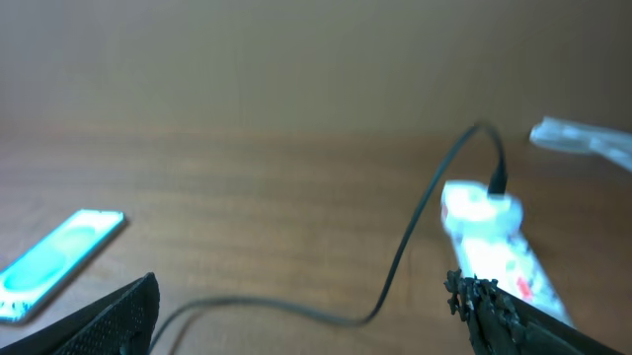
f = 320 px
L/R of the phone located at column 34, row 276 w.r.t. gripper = left
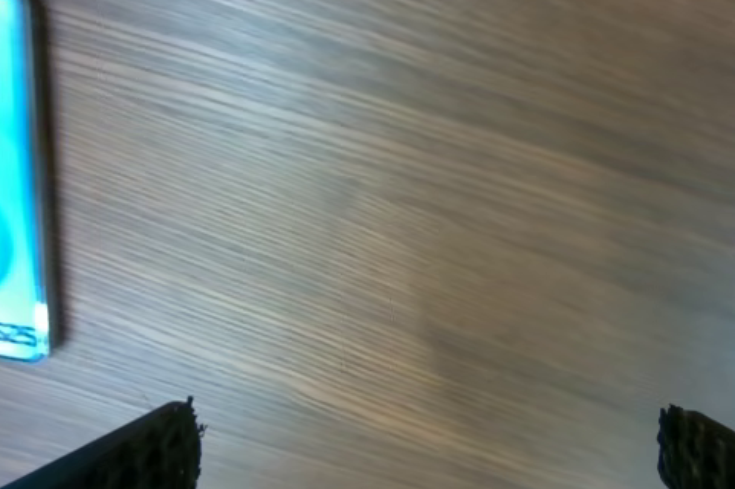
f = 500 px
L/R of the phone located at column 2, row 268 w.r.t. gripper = left
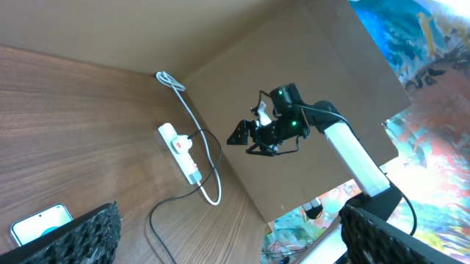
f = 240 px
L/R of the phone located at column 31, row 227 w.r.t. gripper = left
